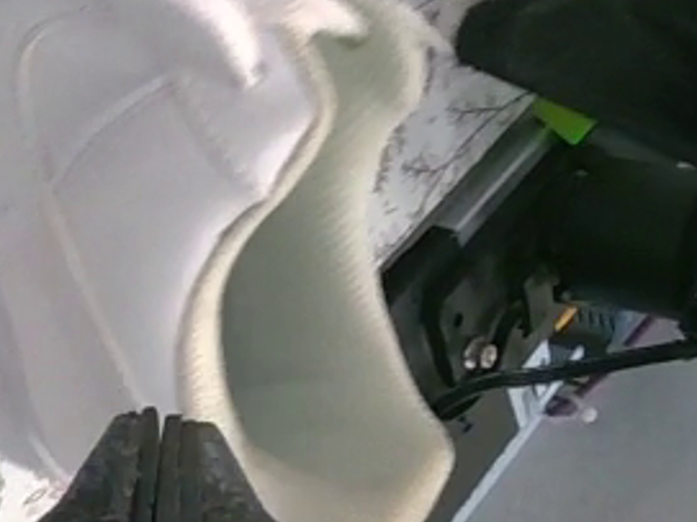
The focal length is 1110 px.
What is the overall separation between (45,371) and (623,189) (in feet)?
0.980

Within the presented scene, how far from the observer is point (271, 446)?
0.240 meters

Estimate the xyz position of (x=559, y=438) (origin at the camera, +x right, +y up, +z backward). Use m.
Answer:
(0.100, -0.087, -0.553)

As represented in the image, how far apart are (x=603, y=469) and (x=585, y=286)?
0.517 ft

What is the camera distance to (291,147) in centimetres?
18.2

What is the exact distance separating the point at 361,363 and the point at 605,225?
245 millimetres

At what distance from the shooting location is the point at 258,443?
0.239m

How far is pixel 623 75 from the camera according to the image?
0.239m

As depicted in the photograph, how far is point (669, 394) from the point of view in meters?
0.652

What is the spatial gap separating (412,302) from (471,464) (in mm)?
98

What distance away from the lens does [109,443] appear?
0.405 feet

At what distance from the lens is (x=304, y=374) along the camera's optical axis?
0.245m

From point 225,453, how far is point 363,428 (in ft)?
0.407

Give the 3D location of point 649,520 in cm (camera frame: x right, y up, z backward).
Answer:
(17.3, -15.3, -67.1)

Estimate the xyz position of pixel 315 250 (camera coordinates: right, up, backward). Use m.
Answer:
(-0.008, 0.002, -0.238)

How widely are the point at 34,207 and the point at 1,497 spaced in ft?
0.394

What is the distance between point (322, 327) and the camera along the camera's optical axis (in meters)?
0.245

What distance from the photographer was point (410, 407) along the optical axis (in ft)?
0.816
